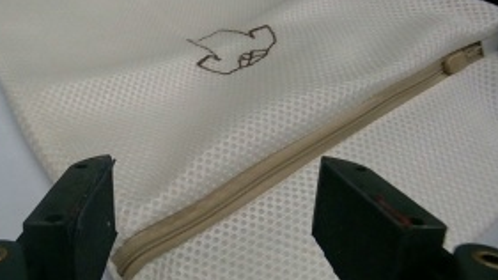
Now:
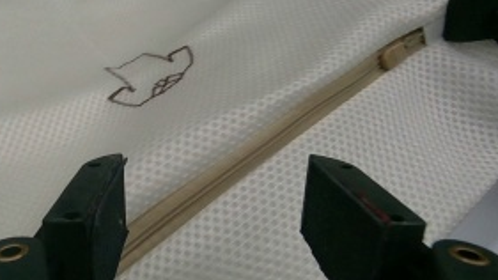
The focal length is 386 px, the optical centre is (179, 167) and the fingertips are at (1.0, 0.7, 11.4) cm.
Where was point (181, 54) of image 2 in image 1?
[263, 32]
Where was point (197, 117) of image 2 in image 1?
[287, 91]
